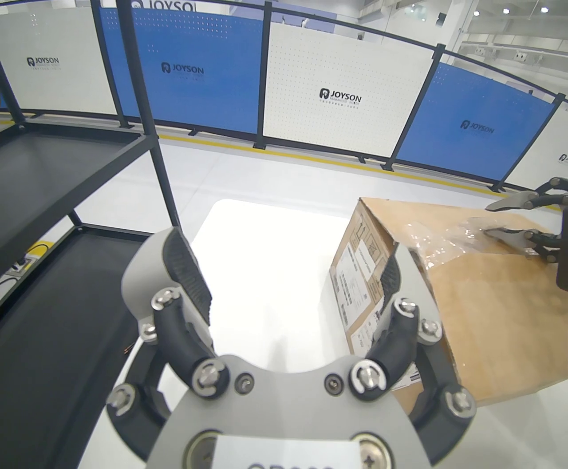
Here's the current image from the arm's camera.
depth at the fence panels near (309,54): 1.79 m
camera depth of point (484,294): 0.19 m
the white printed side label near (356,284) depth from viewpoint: 0.29 m
